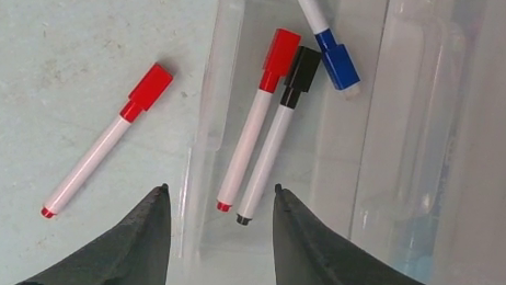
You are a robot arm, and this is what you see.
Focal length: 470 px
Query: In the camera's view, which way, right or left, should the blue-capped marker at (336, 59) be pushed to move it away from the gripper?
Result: right
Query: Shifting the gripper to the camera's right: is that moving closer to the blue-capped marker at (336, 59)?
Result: yes
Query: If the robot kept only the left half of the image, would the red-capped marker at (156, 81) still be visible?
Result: yes
